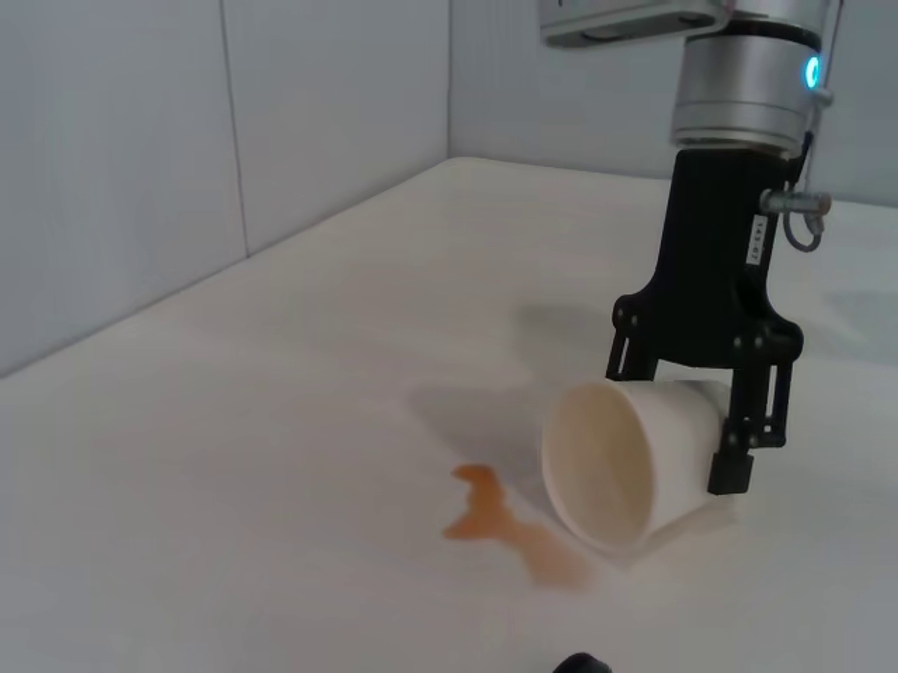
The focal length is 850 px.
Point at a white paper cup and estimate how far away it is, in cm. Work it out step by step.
Pixel: (627, 464)
Endpoints: (540, 466), (712, 466)
Size in the image = 712 - 540 = 172 px
Actual size: about 7.5 cm
Depth = focal length * actual size / size in the image = 850 * 7.5 / 172 = 37.1 cm
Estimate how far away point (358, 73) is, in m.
0.77
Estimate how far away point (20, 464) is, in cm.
43.0
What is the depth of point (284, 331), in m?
0.57
